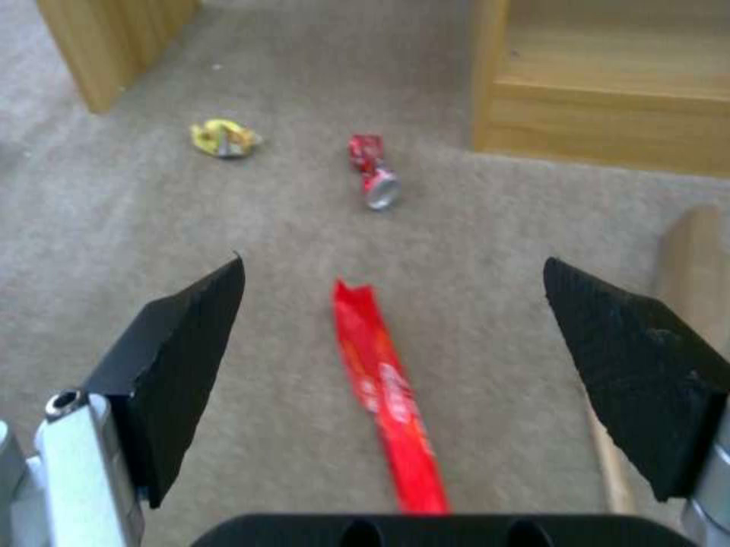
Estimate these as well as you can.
Estimate the camera's range to pixel 81,23. I need it in centimetres. Answer in a sentence.

Its depth is about 60.2 centimetres.

How much more depth does pixel 443,275 have than pixel 390,482 in centimetres? Tell me briefly.

Roughly 11.5 centimetres.

Which one is deeper in the image, pixel 662,240 or pixel 107,124? Tell me briefly.

Pixel 107,124, I'd say.

Depth to pixel 11,418, please. I need it in centimetres. Tell me briefly.

Roughly 36.8 centimetres.

depth from camera for pixel 57,236
I need it in centimetres. Tell me briefly.

Looks like 49.8 centimetres.

How distant is pixel 662,240 from pixel 107,124 in centimetres? Tell me briefly.

Roughly 86.8 centimetres in a straight line.

